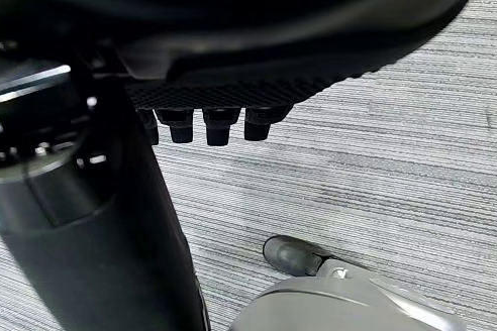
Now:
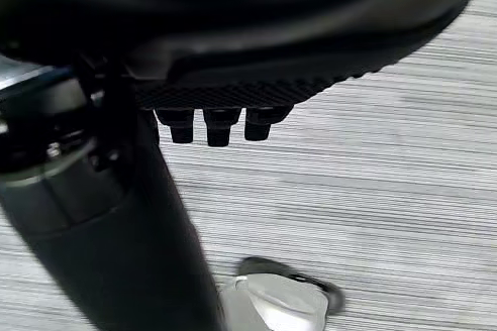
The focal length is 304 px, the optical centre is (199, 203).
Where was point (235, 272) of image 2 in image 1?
[261, 250]
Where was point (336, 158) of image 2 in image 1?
[401, 139]
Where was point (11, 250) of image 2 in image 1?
hidden
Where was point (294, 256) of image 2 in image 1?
[330, 243]
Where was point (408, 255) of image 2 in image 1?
[473, 261]
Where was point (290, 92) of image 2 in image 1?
on the gripper
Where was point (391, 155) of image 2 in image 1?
[475, 140]
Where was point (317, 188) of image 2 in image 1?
[371, 171]
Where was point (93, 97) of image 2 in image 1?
on the gripper
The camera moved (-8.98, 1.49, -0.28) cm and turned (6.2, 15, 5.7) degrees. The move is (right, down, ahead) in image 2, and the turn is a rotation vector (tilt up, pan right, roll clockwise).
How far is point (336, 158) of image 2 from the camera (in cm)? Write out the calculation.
In image 1: (401, 139)
Lens distortion: small
With the camera's turn undone = (401, 139) rotated by (-6.2, -15, -5.7) degrees = (294, 165)
Parallax in x = 294 - 336 = -42 px
Pixels from centre = 294 - 199 = 95 px
Depth = (focal length * move right - pixels from centre * move ahead) / parallax = (304 * (-8.98) - 95 * (-0.28)) / (-42) = (-2729.92 - (-26.6)) / (-42) = -2703.32 / (-42) = 64.4 cm
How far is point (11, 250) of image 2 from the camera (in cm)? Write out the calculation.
In image 1: hidden, so can't triangulate
Depth ≈ 64.3 cm
